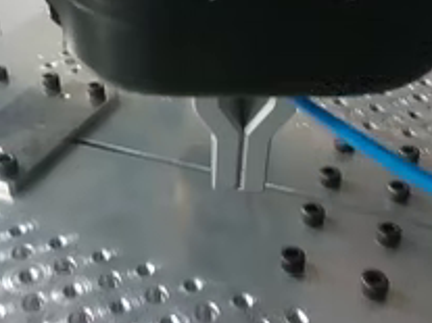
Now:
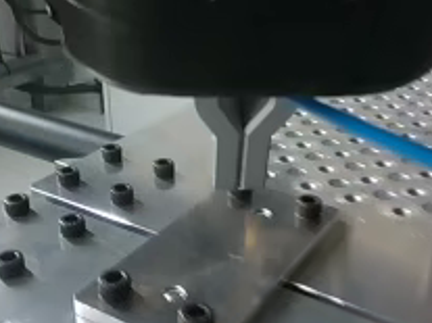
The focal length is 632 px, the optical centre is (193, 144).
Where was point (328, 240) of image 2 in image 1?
[109, 110]
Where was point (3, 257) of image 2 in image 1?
out of view
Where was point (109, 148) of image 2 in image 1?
out of view
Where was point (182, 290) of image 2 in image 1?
[0, 149]
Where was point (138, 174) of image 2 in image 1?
out of view
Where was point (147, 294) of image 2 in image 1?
out of view
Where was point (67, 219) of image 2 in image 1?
out of view
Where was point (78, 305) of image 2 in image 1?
out of view
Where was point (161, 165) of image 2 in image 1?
out of view
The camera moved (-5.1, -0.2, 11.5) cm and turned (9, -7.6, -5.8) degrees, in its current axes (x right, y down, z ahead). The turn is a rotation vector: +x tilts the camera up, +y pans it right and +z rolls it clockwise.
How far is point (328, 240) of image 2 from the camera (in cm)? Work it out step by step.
In image 1: (109, 110)
Lens distortion: small
With the camera's turn undone = (109, 110) rotated by (-9, 7.6, 5.8) degrees = (192, 205)
Parallax in x = 192 − 328 = -136 px
Pixels from centre = 192 − 193 = -1 px
Depth = (focal length × move right − pixels from centre × move ahead) ÷ parallax = (632 × (-5.1) − (-1) × 11.5) ÷ (-136) = (-3223.2 − (-11.5)) ÷ (-136) = -3211.7 ÷ (-136) = 23.6 cm
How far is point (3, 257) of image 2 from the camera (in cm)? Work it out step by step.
In image 1: out of view, so can't triangulate
Estimated depth ≈ 21.7 cm
